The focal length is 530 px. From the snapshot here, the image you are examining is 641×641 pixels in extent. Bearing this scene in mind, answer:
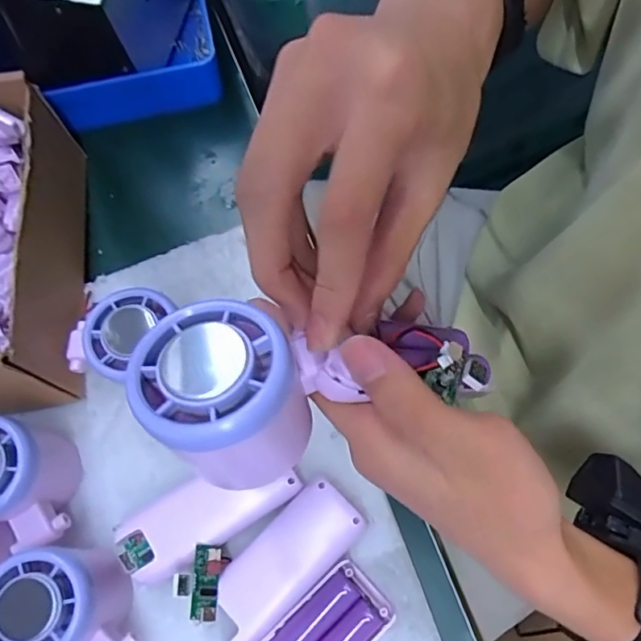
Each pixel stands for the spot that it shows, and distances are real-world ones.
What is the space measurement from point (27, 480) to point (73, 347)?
82 millimetres

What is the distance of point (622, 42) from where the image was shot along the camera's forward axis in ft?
0.990

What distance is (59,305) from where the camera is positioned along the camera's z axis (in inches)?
13.94

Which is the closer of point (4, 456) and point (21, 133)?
point (4, 456)

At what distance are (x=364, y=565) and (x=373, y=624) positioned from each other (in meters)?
0.036

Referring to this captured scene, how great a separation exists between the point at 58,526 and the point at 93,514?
0.031m

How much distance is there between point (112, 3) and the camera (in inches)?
14.93

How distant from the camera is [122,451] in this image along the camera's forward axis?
0.339 metres

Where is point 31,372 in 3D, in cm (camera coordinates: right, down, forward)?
(-15.6, 3.1, 30.8)

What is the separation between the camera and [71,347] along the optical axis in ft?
1.106

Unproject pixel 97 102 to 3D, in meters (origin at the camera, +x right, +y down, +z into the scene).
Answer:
(-0.153, -0.148, 0.417)

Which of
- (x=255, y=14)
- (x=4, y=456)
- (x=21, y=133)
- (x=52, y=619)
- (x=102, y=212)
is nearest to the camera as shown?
(x=52, y=619)

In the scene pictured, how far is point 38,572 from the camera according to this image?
0.267 m

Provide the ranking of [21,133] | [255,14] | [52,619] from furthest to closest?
[255,14]
[21,133]
[52,619]

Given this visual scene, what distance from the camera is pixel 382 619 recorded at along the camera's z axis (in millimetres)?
270

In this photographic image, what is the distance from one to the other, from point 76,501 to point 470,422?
258 millimetres

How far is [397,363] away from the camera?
18.4 cm

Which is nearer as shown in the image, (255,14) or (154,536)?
(154,536)

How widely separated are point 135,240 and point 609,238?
1.007ft

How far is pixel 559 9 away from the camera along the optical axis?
34.6cm

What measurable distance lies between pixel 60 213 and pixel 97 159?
7.7 cm

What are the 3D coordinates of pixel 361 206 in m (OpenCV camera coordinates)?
(0.014, -0.035, 0.177)
